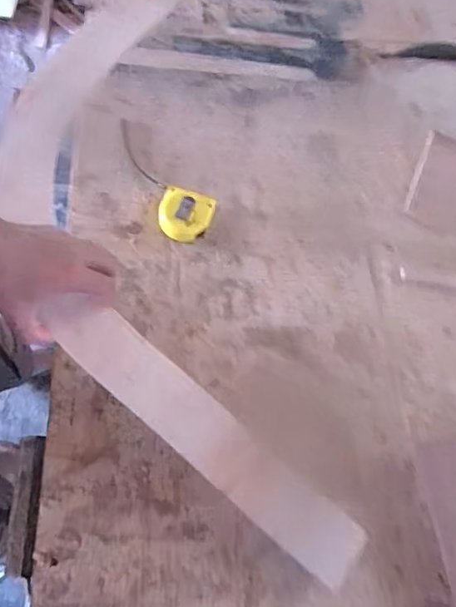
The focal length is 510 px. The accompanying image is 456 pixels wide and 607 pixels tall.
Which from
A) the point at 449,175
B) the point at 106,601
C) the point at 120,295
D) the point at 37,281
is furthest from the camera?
the point at 449,175

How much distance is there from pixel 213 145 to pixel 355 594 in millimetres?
536

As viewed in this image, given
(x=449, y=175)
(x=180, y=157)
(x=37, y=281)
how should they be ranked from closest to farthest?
1. (x=37, y=281)
2. (x=180, y=157)
3. (x=449, y=175)

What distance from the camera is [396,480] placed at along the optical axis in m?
0.615

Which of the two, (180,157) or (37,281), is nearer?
(37,281)

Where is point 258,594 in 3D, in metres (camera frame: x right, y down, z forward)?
(0.026, 0.273, 0.561)

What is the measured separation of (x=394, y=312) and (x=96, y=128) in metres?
0.457

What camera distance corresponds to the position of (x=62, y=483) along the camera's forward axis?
0.560 m

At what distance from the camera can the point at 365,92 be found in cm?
76.7

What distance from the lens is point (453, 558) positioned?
0.585 meters

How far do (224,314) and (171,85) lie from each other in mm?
361

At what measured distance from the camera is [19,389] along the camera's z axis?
1.301 metres

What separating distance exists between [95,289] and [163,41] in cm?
47.3

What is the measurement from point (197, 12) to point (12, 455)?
1.001m

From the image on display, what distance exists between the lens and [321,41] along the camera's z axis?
2.611 ft

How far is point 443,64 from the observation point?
807mm

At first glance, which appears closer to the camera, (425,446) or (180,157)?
(425,446)

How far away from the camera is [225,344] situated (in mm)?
629

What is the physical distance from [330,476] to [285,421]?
0.226 feet

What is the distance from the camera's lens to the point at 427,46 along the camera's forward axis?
0.804 metres

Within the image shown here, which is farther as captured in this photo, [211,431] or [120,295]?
[120,295]

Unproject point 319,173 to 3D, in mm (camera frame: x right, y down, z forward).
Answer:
(130, -189, 726)

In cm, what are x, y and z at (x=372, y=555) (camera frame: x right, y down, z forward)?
(13.9, 24.0, 57.5)
